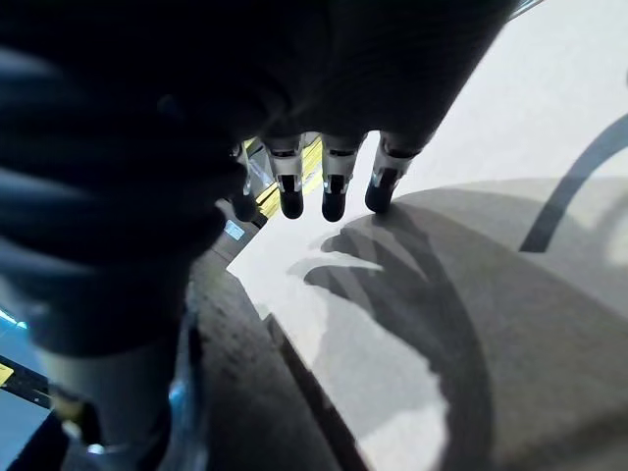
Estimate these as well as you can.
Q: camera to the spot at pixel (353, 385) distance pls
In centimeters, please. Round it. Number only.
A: 11
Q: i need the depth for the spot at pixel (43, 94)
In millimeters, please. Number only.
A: 42
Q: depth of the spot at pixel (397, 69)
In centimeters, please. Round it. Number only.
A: 7
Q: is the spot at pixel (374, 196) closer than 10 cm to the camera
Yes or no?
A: no
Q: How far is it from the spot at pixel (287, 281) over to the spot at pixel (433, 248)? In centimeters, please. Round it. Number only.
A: 10
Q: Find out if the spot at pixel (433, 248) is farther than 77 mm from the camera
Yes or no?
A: yes
